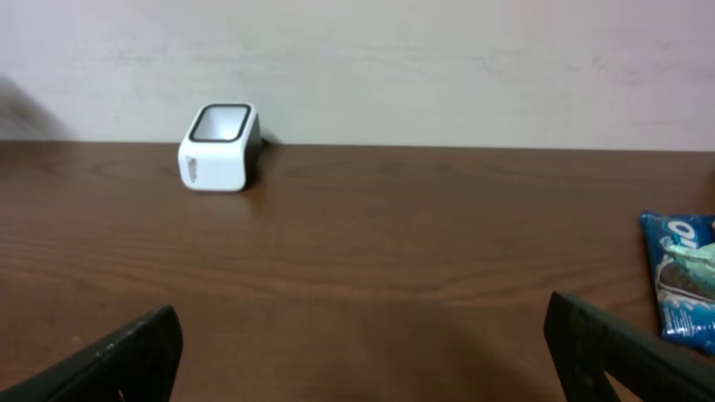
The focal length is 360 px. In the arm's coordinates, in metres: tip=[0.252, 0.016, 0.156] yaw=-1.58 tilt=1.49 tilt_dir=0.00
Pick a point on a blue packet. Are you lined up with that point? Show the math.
Blue packet: at (684, 294)
Spot straight below the gripper: below the image
Offset right in the image ≈ 0.267 m
Offset up in the image ≈ 0.156 m
Image right, in the arm's axes = (cos(yaw), sin(yaw)) = (cos(-1.58), sin(-1.58)) = (-0.009, -1.000)
Image up, in the arm's axes = (-sin(yaw), cos(yaw)) = (1.000, -0.009)
Move = offset right × image right + offset up × image up = 0.267 × (-0.009, -1.000) + 0.156 × (1.000, -0.009) = (0.154, -0.268) m
Goal = tip + move = (0.252, 0.016) + (0.154, -0.268) = (0.406, -0.252) m
Length of the move = √(0.154² + (-0.268)²) = 0.309 m
Lined up (within 0.02 m)? 0.309 ≥ 0.02, so no
